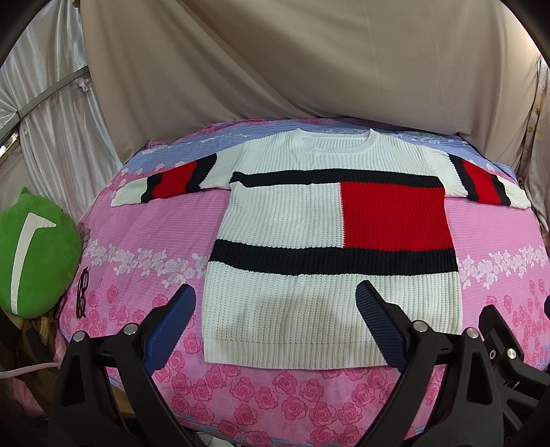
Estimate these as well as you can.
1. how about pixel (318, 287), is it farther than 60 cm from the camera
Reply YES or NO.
NO
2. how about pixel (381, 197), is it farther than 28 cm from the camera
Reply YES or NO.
YES
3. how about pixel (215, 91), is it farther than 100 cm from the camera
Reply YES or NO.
NO
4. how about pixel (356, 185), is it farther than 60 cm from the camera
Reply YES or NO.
NO
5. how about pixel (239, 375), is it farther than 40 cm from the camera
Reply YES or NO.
NO
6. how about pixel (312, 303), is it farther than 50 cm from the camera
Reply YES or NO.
NO
